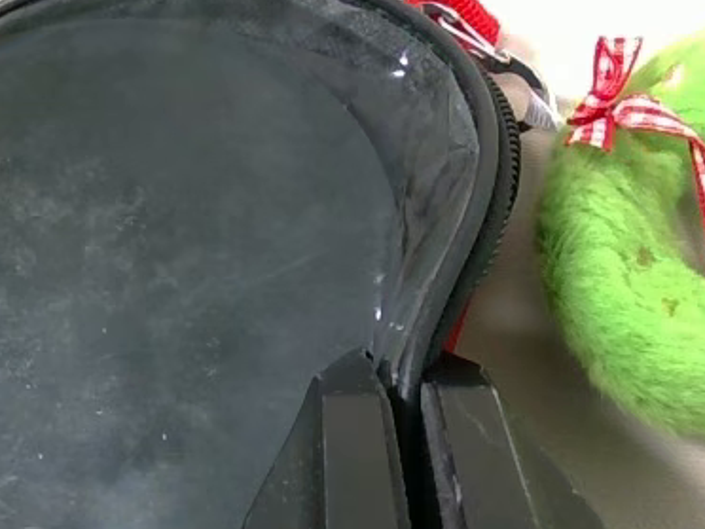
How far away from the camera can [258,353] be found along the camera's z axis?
0.363ft

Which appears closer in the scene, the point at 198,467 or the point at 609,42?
the point at 198,467

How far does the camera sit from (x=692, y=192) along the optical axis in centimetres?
13.3

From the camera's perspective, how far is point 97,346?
11.9cm

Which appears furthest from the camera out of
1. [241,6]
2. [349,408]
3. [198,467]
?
[241,6]

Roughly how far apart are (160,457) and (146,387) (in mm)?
12

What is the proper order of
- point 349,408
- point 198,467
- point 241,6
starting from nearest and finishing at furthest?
point 349,408 < point 198,467 < point 241,6

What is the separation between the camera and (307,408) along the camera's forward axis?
3.15 inches

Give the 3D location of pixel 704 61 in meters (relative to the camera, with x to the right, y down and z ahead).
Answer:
(0.062, -0.035, 0.135)

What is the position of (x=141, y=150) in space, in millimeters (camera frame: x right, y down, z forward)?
(-40, -22, 142)

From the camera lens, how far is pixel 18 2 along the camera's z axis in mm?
173

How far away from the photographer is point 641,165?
0.433 ft

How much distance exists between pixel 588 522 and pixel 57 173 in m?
0.118

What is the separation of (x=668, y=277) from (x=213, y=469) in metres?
0.075

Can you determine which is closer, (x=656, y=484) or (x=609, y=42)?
(x=656, y=484)

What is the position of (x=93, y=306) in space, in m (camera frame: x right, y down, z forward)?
(-0.044, 0.007, 0.124)

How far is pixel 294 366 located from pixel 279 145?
44 mm

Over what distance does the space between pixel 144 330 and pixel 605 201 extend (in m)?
0.079

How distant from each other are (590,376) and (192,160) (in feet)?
0.258

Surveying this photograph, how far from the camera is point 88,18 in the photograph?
168mm

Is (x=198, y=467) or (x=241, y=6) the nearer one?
(x=198, y=467)

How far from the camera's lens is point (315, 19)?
14.5 centimetres

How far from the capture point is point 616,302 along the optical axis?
0.118 metres
